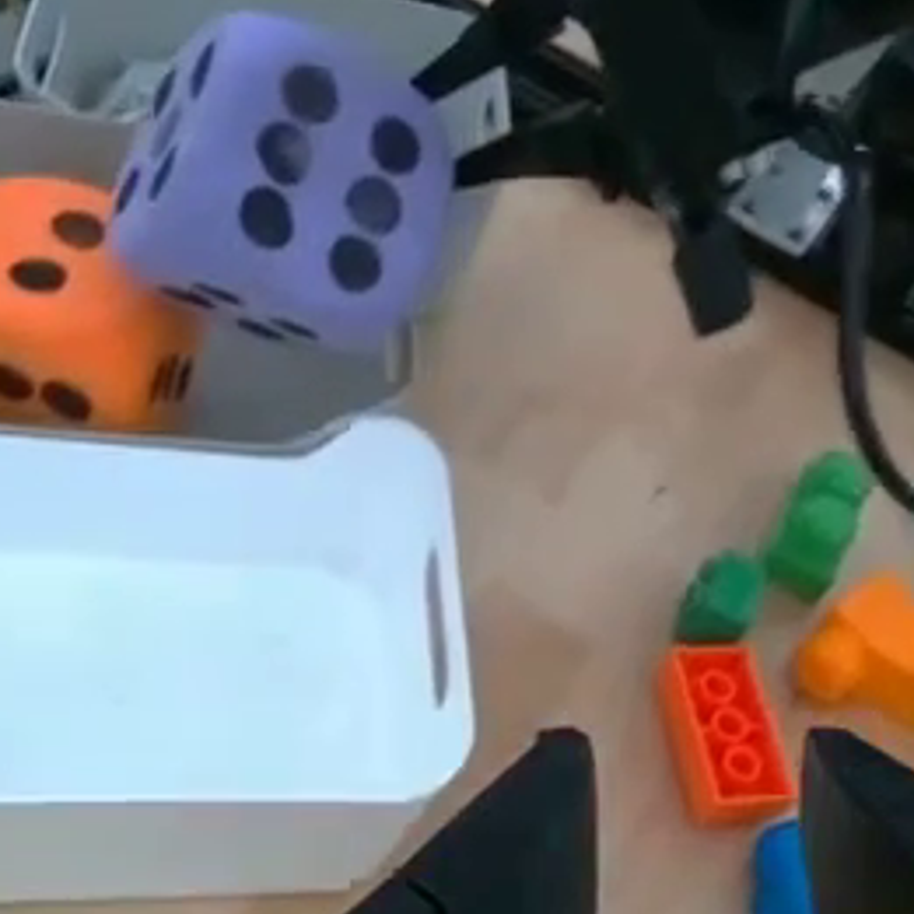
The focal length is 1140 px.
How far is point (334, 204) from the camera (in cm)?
32.4
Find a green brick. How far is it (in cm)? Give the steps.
Position in the image: (719, 611)
Edges: (719, 555), (719, 642)
Size in pixels = 642 - 555 = 87 px
Actual size ≈ 3.5 cm
Depth = focal length · actual size / size in pixels = 1140 · 3.5 / 87 = 45.9 cm
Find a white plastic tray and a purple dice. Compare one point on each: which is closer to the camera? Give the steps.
White plastic tray: pixel (89, 684), depth ≈ 36.8 cm
Purple dice: pixel (281, 190), depth ≈ 31.7 cm
Comparison: 31.7 < 36.8
Answer: purple dice
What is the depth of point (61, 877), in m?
0.307
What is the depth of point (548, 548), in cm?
46.5
